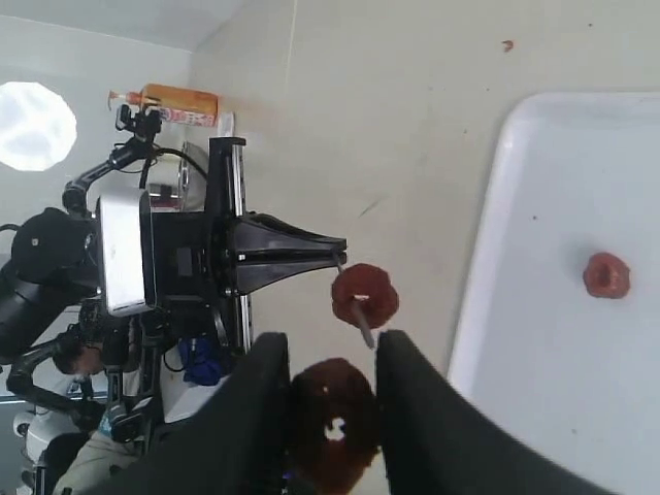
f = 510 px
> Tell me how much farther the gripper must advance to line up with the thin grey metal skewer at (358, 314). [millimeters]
11 millimeters along the approach axis.
